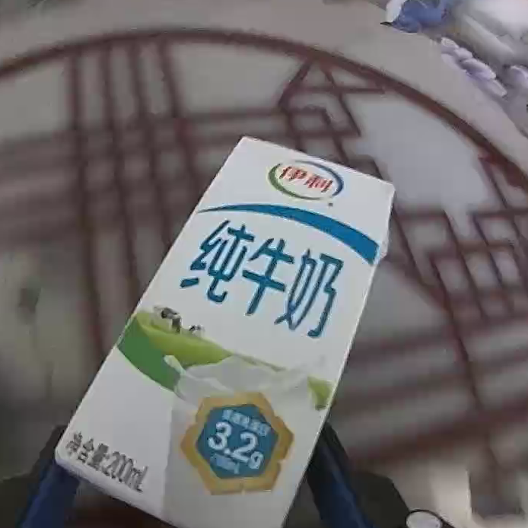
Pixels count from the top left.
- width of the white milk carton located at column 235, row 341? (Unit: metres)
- Approximately 0.051m.
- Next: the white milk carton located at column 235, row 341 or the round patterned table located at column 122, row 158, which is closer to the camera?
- The white milk carton.
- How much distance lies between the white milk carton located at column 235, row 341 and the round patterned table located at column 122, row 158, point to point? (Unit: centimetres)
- Approximately 10.7cm.
